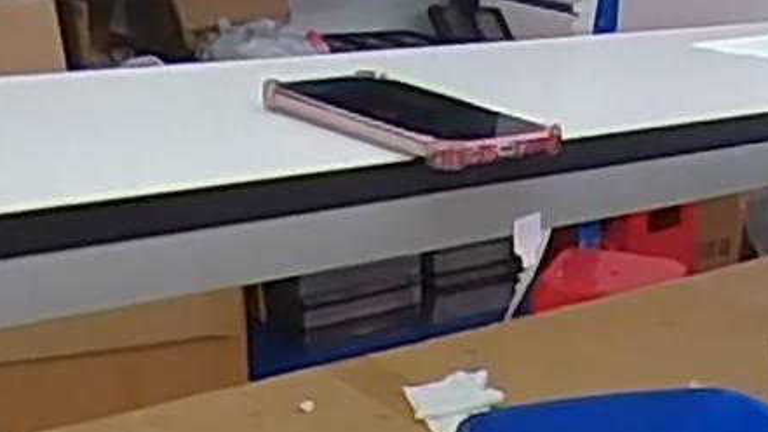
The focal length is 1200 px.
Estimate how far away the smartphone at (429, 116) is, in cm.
62.1
